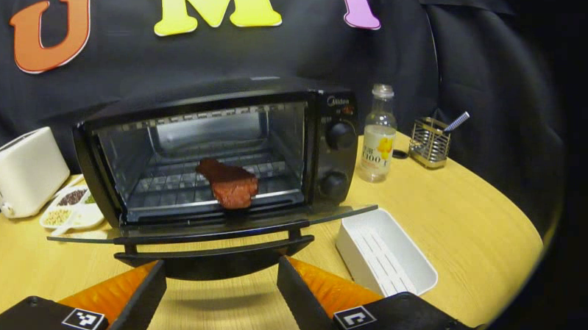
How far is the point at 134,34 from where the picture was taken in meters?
0.381

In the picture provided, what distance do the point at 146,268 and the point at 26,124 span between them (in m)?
0.643

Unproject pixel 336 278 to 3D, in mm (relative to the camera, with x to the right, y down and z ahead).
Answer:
(28, 70, 117)

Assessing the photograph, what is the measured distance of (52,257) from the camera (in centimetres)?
17.4

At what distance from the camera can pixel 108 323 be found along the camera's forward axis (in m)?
0.050

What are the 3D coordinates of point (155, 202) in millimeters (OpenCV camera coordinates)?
(-179, 58, 267)

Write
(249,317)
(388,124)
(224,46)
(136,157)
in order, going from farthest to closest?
(224,46)
(388,124)
(136,157)
(249,317)

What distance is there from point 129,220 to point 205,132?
253 millimetres

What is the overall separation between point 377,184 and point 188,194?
1.047ft

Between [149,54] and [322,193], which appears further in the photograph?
[149,54]

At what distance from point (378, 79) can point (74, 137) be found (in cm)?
79.7

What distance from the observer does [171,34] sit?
0.422 m

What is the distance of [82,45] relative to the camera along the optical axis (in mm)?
319

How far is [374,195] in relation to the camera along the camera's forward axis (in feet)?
1.244

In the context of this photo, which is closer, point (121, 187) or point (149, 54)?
point (121, 187)

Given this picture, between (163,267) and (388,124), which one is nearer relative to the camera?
(163,267)

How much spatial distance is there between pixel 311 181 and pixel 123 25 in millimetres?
580

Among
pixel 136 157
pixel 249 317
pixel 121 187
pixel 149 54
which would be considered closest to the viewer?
pixel 249 317

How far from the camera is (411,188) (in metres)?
0.396

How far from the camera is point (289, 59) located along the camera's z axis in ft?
1.849

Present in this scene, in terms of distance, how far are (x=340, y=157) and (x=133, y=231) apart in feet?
0.907

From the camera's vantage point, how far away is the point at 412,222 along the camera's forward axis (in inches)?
12.35

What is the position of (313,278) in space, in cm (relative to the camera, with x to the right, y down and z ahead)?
(1.5, 7.1, 11.8)
